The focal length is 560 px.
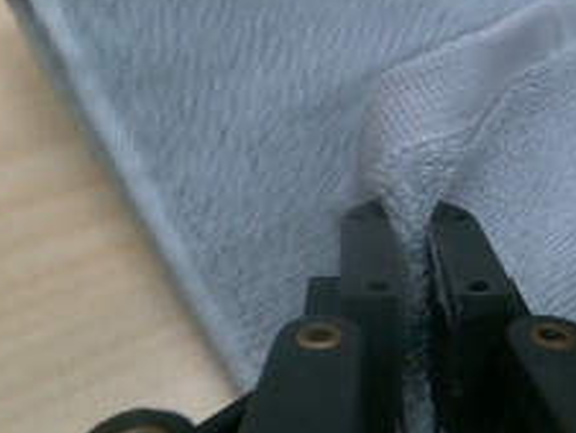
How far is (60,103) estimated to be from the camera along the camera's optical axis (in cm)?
12.5

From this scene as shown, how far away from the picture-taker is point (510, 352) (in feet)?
0.220

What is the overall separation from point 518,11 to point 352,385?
0.164m

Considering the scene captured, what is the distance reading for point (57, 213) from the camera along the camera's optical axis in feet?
0.409

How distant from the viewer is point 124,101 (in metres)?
0.123

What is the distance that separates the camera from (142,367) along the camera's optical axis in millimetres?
110

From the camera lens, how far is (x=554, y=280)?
118mm

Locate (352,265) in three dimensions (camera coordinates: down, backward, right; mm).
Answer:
(7, -85, 10)

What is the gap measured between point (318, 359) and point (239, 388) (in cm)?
3.4

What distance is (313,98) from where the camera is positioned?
141 mm

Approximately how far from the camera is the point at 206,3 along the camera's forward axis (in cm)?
15.6

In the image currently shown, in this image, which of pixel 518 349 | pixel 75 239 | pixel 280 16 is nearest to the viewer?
pixel 518 349

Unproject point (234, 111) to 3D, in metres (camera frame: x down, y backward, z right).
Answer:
(-0.024, -0.130, -0.012)

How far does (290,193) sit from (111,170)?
3.5 centimetres

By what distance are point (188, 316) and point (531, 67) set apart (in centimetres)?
13.5

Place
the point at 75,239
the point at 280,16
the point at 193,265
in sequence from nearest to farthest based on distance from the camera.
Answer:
the point at 193,265, the point at 75,239, the point at 280,16

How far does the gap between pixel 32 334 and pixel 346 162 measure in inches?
2.85

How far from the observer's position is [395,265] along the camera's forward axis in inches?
3.33

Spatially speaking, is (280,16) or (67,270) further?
(280,16)

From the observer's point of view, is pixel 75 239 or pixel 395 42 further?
pixel 395 42

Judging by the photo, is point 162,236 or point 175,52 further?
point 175,52

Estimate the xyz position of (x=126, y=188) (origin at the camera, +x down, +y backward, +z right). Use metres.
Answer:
(-0.005, -0.106, -0.029)

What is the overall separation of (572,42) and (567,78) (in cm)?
1.8
